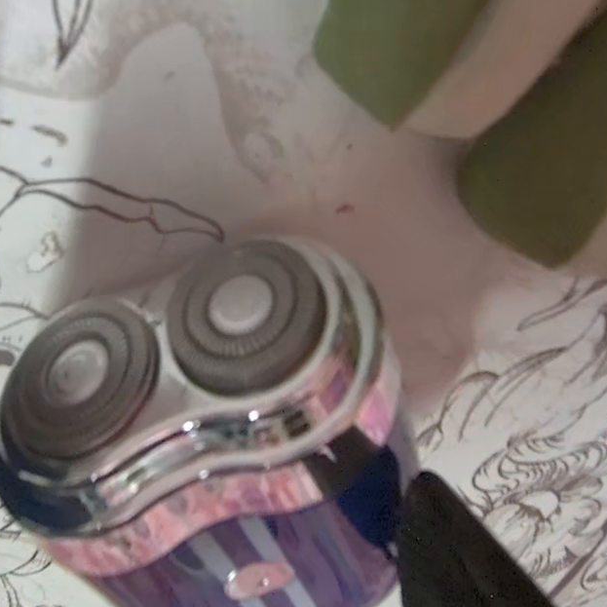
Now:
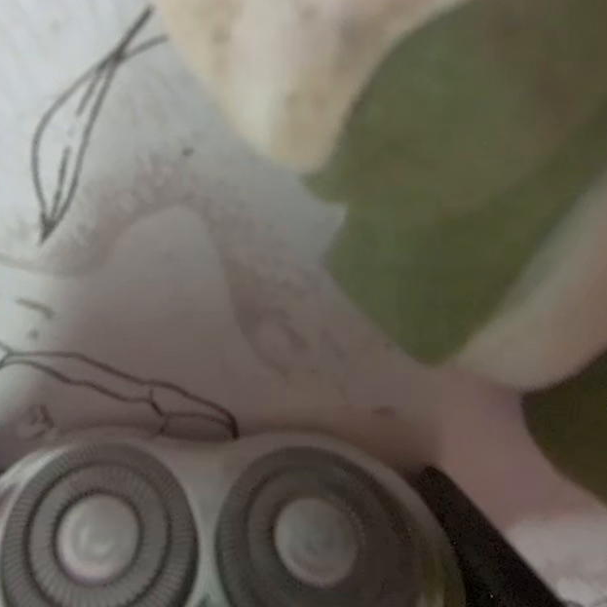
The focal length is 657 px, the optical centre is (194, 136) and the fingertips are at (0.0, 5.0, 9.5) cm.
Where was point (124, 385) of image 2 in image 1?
[127, 205]
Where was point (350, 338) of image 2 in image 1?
[319, 141]
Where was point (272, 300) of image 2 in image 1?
[256, 110]
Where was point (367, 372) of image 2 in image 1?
[333, 172]
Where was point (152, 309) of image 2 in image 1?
[154, 128]
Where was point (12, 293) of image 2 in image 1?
[29, 121]
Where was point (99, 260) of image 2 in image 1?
[109, 81]
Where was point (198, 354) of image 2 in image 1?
[192, 168]
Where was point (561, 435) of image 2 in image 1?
[486, 186]
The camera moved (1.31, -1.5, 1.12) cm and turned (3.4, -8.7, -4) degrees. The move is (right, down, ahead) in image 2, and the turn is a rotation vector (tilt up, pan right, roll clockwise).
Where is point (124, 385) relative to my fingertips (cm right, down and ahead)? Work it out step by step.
Match in image 1: (127, 205)
Lens distortion: small
With the camera's turn undone = (127, 205) rotated by (-3.4, 8.7, 4) degrees = (221, 243)
Parallax in y = 243 - 385 = -142 px
Pixels from centre = 243 - 136 = 107 px
Depth = (focal length × move down - pixels from centre × move ahead) / parallax = (657 × (-1.5) - 107 × 1.12) / (-142) = (-985.5 - 119.84) / (-142) = -1105.34 / (-142) = 7.8 cm
Right of the camera ≈ -0.8 cm
Down from the camera ≈ 2.8 cm
From the fingertips = (right, down, depth) - fingertips = (-0.8, 2.8, 7.8) - (0.0, 5.0, 9.5) = (-0.8, -2.2, -1.7) cm
Between the fingers? no
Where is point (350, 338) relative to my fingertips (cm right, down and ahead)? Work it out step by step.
Match in image 1: (319, 141)
Lens distortion: small, but non-square pixels can throw off triangulation
Estimated depth ≈ 8.0 cm
Right of the camera ≈ 1.9 cm
Down from the camera ≈ 2.3 cm
From the fingertips = (right, down, depth) - fingertips = (1.9, 2.3, 8.0) - (0.0, 5.0, 9.5) = (1.9, -2.7, -1.5) cm
Between the fingers? no
